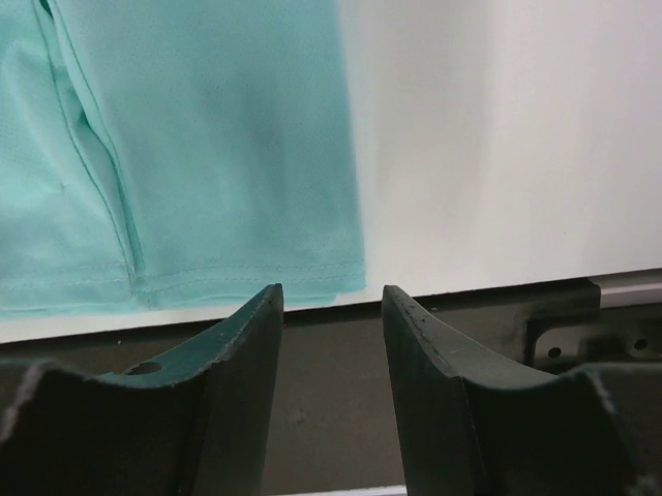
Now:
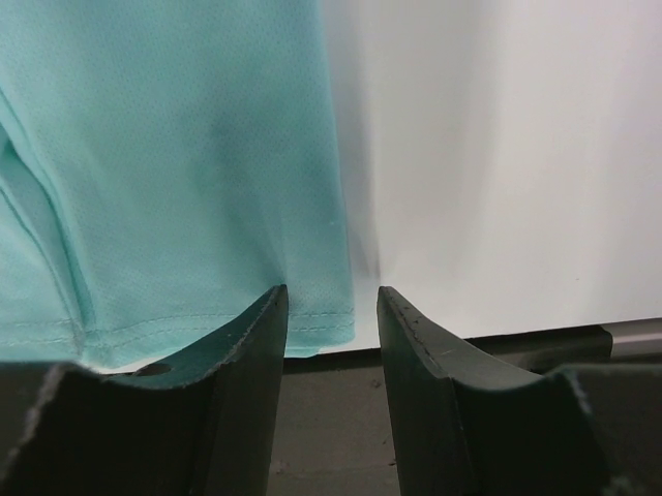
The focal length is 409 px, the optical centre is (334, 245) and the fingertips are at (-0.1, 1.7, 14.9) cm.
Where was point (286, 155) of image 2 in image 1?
[307, 120]
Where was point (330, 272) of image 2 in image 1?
[343, 225]
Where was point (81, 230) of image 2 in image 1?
[136, 188]
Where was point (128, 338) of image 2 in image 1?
[171, 284]
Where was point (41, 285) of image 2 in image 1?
[103, 233]
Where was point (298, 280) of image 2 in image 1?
[315, 234]
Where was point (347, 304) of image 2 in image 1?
[358, 254]
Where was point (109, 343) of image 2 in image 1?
[155, 288]
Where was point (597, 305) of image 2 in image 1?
[591, 258]
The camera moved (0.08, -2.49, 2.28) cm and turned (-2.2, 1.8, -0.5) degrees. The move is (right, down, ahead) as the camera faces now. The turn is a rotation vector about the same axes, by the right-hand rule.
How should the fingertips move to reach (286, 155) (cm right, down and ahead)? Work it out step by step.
In image 1: (307, 120)
Lens distortion: small
Without the rotation = (307, 120) rotated by (2.2, -1.8, 0.5) degrees = (295, 102)
Parallax in y = 102 - 155 = -53 px
Pixels from centre = 102 - 245 = -143 px
Depth = (focal length × move down - pixels from centre × move ahead) / parallax = (409 × (-2.49) - (-143) × 2.28) / (-53) = (-1018.41 - (-326.04)) / (-53) = -692.37 / (-53) = 13.1 cm
Right of the camera = (x - centre x) × depth / focal length = (286 - 334) × 13.1 / 409 = -1.5 cm
Down from the camera = (y - centre y) × depth / focal length = (155 - 245) × 13.1 / 409 = -2.9 cm
Offset = (right, down, depth) - fingertips = (-1.5, -2.9, 13.1) - (-0.1, 1.7, 14.9) = (-1.4, -4.6, -1.8) cm
Would closing now pinch that exact spot? no
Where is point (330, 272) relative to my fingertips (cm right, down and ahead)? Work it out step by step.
In image 1: (343, 225)
Lens distortion: small
Without the rotation = (343, 225) rotated by (2.2, -1.8, 0.5) degrees = (330, 209)
Parallax in y = 209 - 272 = -63 px
Pixels from centre = 209 - 245 = -36 px
Depth = (focal length × move down - pixels from centre × move ahead) / parallax = (409 × (-2.49) - (-36) × 2.28) / (-63) = (-1018.41 - (-82.08)) / (-63) = -936.33 / (-63) = 14.9 cm
Right of the camera = (x - centre x) × depth / focal length = (330 - 334) × 14.9 / 409 = -0.1 cm
Down from the camera = (y - centre y) × depth / focal length = (272 - 245) × 14.9 / 409 = 1.0 cm
Offset = (right, down, depth) - fingertips = (-0.1, 1.0, 14.9) - (-0.1, 1.7, 14.9) = (0.0, -0.7, 0.0) cm
Would closing now pinch that exact spot? maybe
